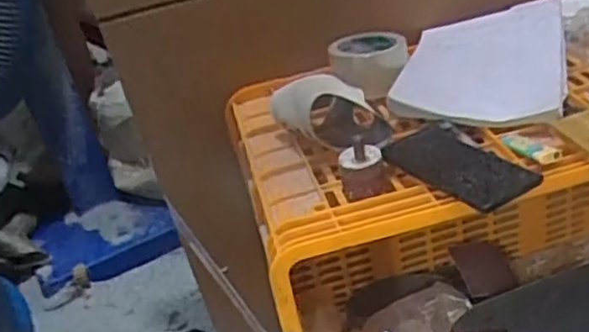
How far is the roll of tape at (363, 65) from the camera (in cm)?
83.5
